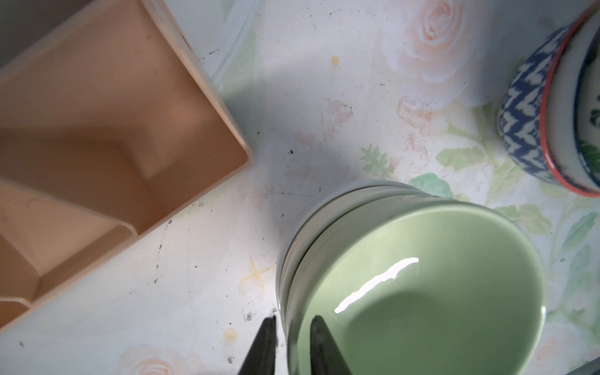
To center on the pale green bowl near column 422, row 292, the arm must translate right.
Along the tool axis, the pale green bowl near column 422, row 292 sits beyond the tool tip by 0.026 m.
